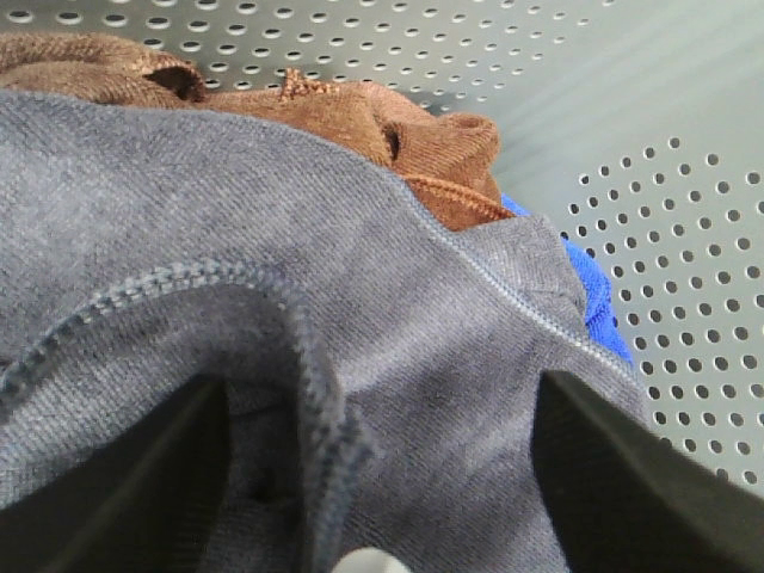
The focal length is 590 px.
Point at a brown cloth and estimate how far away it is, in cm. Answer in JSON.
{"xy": [418, 143], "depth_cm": 19.7}
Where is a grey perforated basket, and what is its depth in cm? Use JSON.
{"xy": [681, 228], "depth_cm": 22.5}
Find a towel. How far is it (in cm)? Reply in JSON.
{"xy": [394, 324], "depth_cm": 18.2}
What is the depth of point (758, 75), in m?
0.19
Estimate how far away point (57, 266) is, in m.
0.13
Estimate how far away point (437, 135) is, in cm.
20.5
